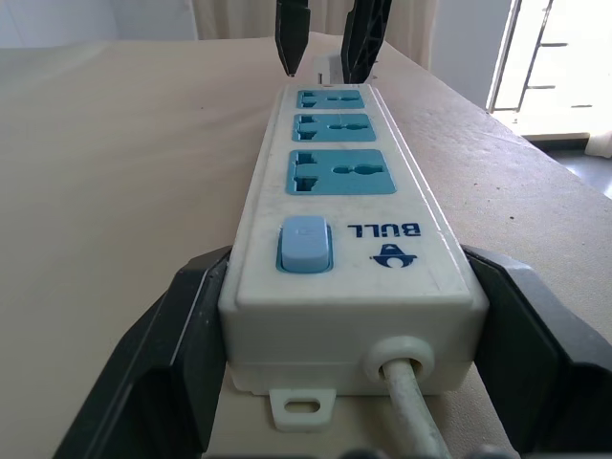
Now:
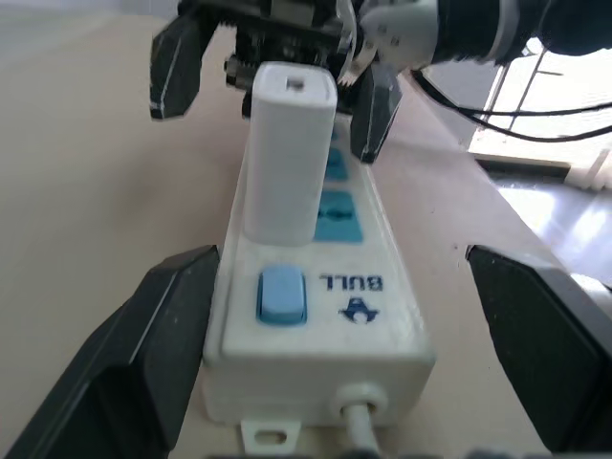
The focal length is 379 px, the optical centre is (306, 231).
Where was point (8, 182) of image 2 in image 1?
[16, 197]
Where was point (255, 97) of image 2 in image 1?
moved
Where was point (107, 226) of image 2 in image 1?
[116, 224]
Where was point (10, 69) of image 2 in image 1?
[15, 101]
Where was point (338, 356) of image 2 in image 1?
[370, 298]
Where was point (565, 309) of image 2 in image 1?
on the gripper
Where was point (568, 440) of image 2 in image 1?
on the gripper
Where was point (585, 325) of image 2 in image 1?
on the gripper
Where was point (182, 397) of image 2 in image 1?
on the gripper
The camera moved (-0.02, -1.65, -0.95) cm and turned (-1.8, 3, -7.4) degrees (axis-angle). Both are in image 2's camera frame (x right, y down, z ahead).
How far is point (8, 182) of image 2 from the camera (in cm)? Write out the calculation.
Same point in image 1: (16, 197)
Lens distortion: small
Without the rotation = (16, 197) rotated by (1.8, -3, 7.4) degrees = (-10, 143)
Disparity in y = 143 - 182 = -39 px
Pixels from centre = 143 - 231 = -88 px
Depth = (focal length · move down - pixels from centre · move ahead) / disparity = (379 · (-1.65) - (-88) · (-0.95)) / (-39) = (-625.35 - 83.6) / (-39) = -708.95 / (-39) = 18.2 cm
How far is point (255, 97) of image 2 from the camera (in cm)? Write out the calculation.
Same point in image 1: it moved, so can't triangulate
Estimated depth ≈ 9.3 cm
